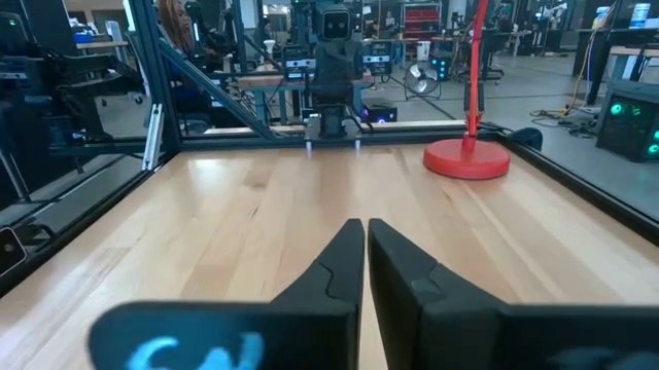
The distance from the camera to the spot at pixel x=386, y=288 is 0.08 meters.
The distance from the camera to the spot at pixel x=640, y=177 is 2.58 meters.
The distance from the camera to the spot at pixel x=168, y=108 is 0.72 meters.
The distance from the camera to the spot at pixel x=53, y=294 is 0.33 meters.
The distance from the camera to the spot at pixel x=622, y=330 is 0.03 meters.
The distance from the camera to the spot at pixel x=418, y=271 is 0.07 meters.
